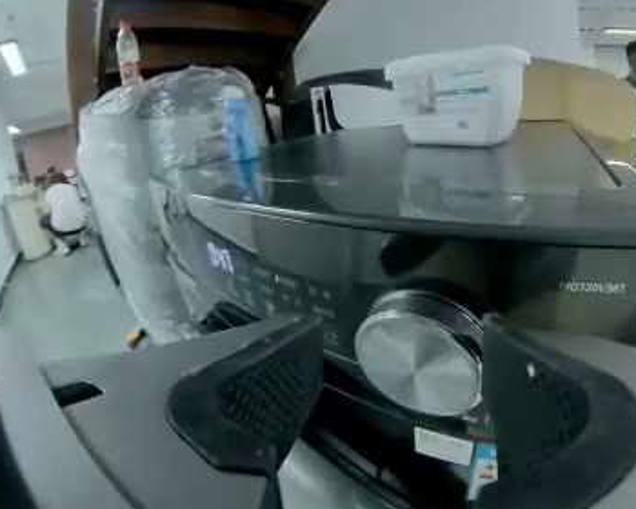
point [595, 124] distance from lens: 16.3 in
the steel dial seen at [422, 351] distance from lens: 4.1 in
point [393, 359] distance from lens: 4.4 in
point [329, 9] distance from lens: 50.3 in
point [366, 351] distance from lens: 4.7 in
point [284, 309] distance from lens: 7.6 in
